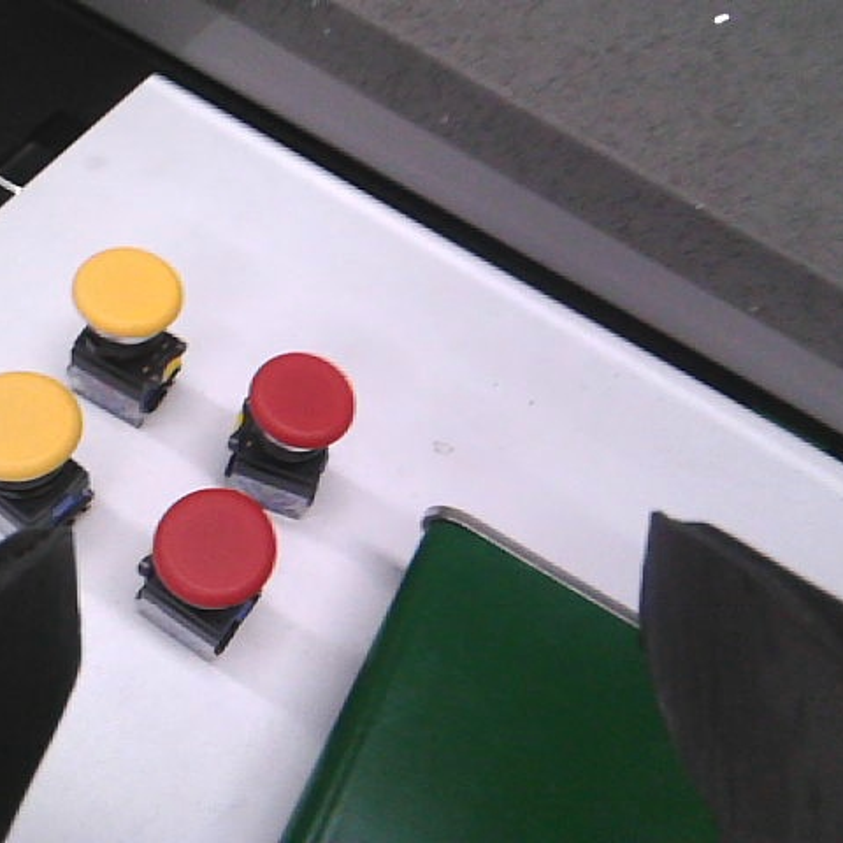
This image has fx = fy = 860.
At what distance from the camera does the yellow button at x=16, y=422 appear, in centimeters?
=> 27.1 centimeters
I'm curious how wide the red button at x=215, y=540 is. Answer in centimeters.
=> 3.7 centimeters
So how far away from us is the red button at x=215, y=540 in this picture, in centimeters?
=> 26.7 centimeters
